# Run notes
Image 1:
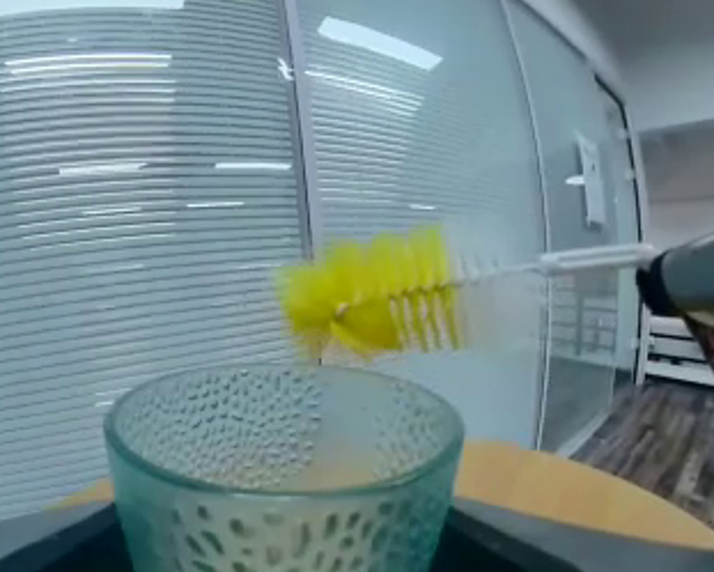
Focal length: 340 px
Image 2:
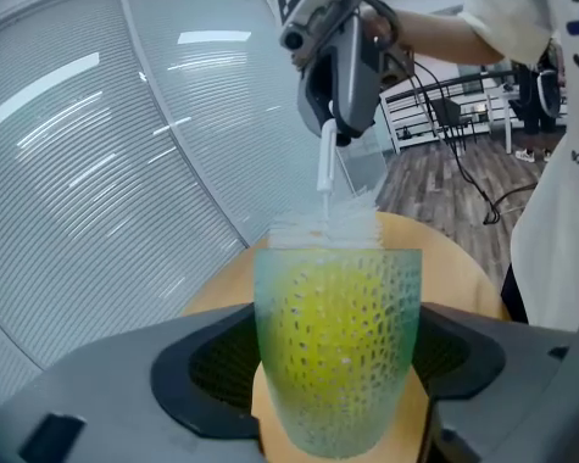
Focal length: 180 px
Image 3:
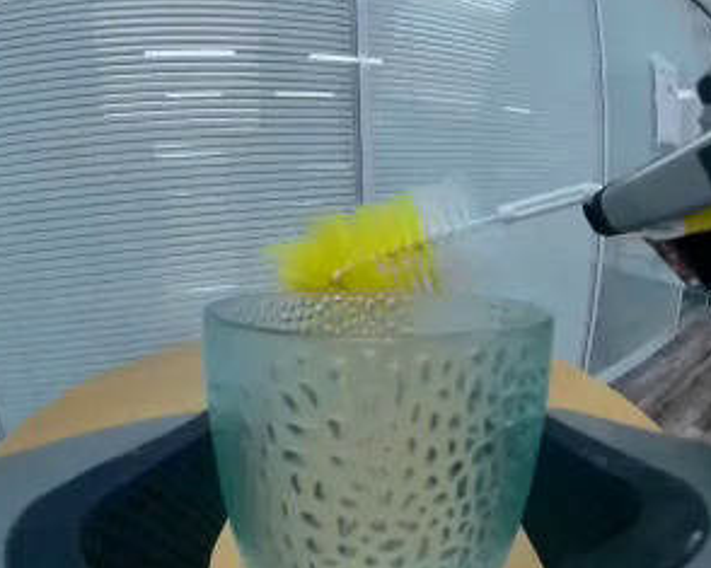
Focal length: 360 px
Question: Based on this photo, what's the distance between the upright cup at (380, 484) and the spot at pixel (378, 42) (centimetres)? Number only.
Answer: 104.2

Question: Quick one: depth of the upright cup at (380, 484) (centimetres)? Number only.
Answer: 5.8

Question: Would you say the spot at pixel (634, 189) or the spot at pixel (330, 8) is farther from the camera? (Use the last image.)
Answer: spot at pixel (330, 8)

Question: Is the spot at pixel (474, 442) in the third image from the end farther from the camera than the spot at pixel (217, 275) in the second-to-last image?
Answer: no

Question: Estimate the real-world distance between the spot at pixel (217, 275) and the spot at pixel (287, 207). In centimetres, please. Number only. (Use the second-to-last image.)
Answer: 56.5

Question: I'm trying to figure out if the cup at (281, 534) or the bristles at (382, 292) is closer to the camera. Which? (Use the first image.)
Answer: cup

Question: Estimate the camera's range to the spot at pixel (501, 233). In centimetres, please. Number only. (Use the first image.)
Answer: 123.2

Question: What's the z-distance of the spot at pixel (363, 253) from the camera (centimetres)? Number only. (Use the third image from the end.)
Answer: 16.1

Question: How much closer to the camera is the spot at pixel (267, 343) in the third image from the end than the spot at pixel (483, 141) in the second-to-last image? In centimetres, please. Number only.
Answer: 83.4

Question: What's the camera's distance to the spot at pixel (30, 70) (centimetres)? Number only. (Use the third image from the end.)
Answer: 42.2

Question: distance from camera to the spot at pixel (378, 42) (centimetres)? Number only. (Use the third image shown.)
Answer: 84.6

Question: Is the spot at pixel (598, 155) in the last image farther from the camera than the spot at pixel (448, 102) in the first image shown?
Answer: yes

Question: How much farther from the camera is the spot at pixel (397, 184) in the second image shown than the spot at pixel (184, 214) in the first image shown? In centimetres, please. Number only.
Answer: 142.3

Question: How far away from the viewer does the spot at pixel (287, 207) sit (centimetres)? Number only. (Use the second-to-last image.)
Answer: 114.9

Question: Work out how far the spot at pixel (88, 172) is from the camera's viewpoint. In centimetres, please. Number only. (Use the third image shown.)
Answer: 68.1

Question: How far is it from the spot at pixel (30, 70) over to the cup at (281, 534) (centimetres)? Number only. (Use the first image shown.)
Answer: 82.7

